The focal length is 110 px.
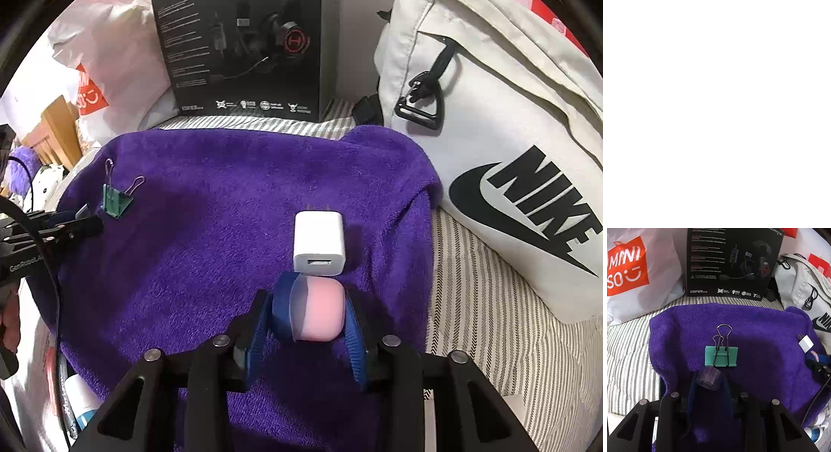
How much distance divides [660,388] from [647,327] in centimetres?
12.0

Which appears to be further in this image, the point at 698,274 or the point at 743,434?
the point at 698,274

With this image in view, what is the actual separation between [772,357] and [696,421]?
0.479 ft

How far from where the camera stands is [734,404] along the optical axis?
65mm

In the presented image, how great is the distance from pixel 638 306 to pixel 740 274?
22.5 centimetres

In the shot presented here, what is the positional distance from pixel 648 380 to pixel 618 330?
149 millimetres

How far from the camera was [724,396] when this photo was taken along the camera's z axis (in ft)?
0.372

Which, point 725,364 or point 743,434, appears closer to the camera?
point 743,434

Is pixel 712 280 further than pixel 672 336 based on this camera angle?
Yes

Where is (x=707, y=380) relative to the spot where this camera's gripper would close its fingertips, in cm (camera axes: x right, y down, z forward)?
(0.1, -0.4, -2.7)

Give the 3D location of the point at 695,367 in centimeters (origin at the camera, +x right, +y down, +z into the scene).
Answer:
(-3.0, 3.4, 13.0)

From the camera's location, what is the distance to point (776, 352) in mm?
167

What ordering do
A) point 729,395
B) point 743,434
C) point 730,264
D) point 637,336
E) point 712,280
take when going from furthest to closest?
point 712,280, point 730,264, point 637,336, point 729,395, point 743,434

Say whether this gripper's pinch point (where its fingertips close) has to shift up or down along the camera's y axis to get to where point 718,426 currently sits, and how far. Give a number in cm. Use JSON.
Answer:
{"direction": "down", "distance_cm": 5.3}

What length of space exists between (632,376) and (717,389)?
12.4 cm

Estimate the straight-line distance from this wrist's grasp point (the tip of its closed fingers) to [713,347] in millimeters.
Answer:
35

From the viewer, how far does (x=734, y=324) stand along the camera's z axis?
17.9 cm

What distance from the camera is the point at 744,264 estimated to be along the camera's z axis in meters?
0.188

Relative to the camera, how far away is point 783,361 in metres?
0.158

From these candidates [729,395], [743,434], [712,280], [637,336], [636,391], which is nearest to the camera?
[743,434]

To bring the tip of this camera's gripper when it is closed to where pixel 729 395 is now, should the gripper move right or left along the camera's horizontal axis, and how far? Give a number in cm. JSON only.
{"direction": "right", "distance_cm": 2.1}

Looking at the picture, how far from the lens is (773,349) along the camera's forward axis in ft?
0.558

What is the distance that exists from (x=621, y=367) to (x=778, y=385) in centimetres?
24.5

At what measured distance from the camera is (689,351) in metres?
0.138

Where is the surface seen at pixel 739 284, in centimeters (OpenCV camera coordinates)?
(5.2, -13.7, 23.3)

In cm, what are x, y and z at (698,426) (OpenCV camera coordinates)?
(-2.0, 9.4, 8.7)

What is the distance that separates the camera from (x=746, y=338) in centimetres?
17.4
